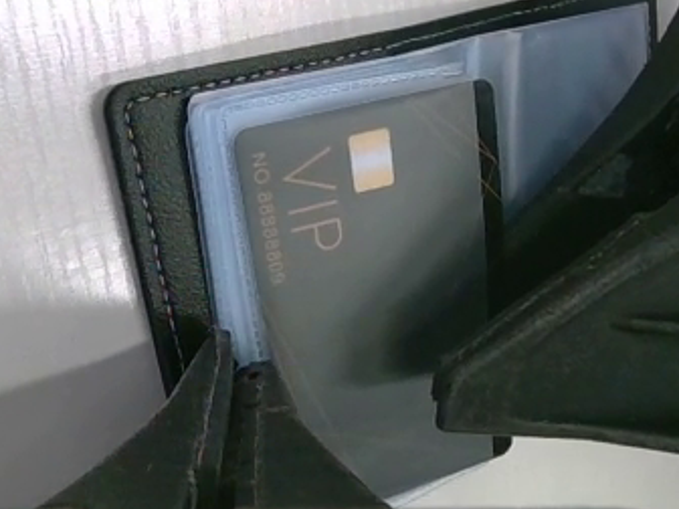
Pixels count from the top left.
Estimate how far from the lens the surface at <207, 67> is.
140 millimetres.

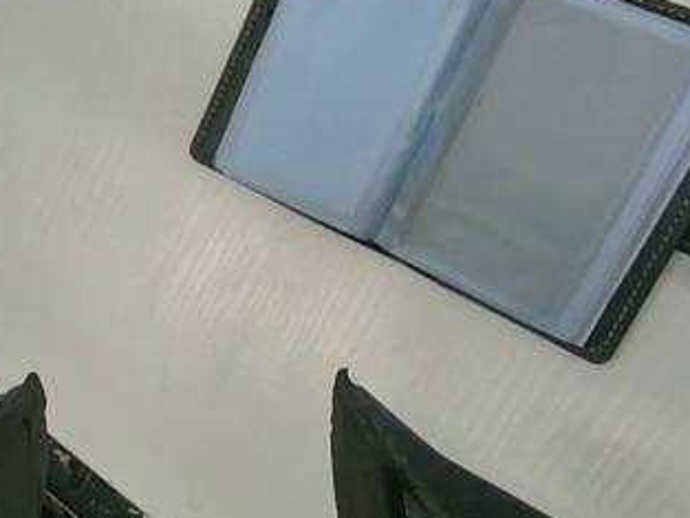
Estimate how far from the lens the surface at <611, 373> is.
277 millimetres.

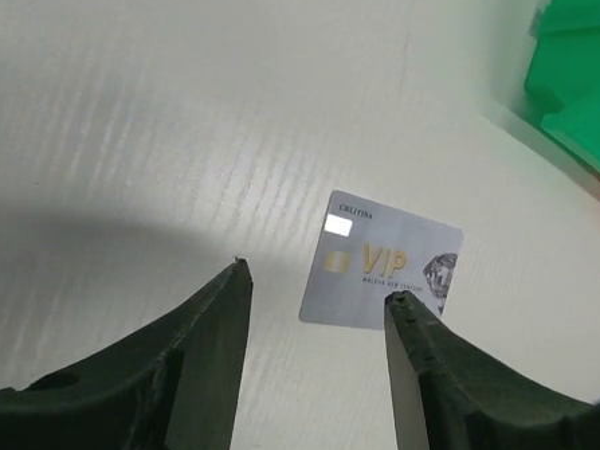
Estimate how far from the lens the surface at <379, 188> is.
218 millimetres.

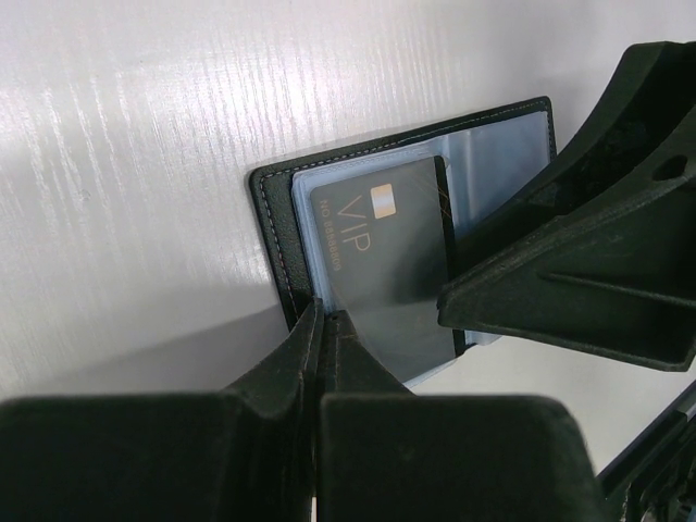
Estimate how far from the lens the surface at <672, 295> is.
132 millimetres.

